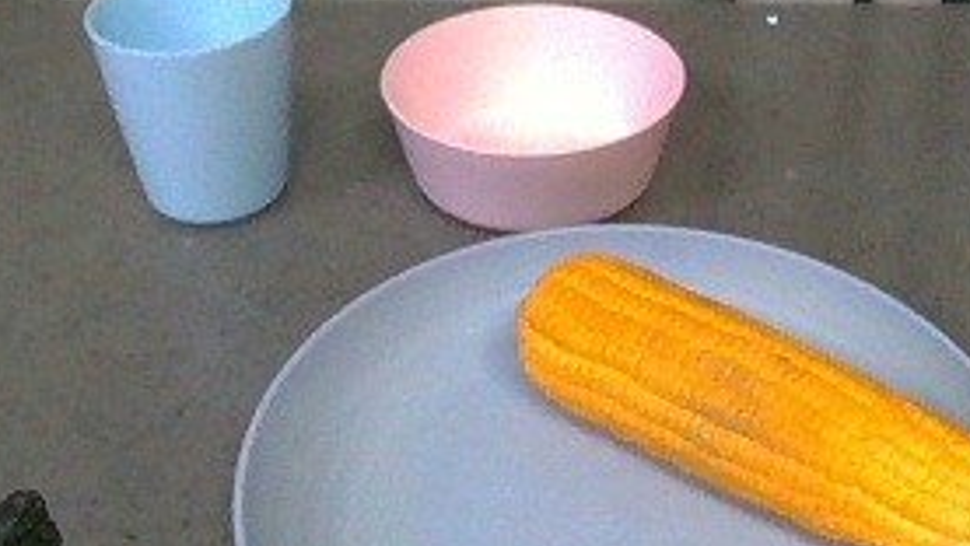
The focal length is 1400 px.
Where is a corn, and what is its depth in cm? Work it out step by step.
Pixel: (667, 369)
Edges: (730, 491), (803, 344)
Size in pixels = sqrt((803 - 730)^2 + (491 - 344)^2) = 164 px
True size: about 4.7 cm
Depth = focal length * true size / size in pixels = 1400 * 4.7 / 164 = 40.1 cm
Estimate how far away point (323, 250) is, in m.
0.539
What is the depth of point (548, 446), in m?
0.436
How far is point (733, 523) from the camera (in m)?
0.408
